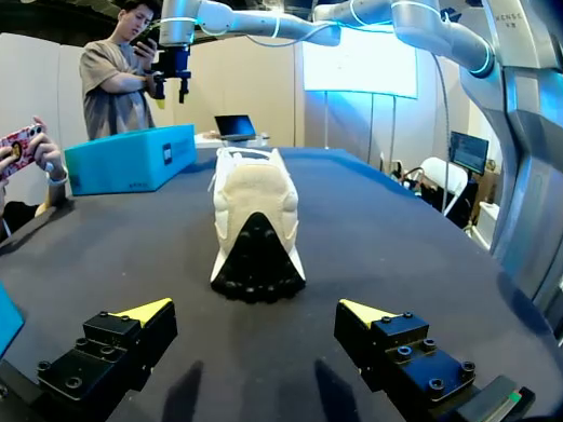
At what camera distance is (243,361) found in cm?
14.0

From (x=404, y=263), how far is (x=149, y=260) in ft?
1.044

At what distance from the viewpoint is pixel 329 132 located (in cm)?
219.4

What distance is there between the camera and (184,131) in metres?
0.648

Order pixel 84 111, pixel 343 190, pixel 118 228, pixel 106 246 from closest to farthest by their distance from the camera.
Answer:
pixel 106 246 < pixel 118 228 < pixel 343 190 < pixel 84 111

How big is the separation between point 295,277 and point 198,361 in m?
0.112

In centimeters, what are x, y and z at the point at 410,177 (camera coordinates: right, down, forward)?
(82.1, -21.3, 127.9)

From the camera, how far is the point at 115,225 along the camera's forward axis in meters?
0.316

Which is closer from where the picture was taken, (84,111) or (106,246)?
(106,246)

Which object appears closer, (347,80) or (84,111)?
(84,111)

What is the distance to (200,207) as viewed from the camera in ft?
1.289

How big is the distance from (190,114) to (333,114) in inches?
64.31

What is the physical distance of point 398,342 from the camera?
6.4 centimetres

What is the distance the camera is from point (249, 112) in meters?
2.333

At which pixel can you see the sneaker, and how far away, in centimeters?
[256,217], 17.5 centimeters

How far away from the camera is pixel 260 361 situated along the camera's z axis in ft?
0.464

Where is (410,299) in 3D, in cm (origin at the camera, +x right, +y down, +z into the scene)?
(13.6, 9.0, 19.9)

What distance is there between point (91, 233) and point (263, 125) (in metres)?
2.306
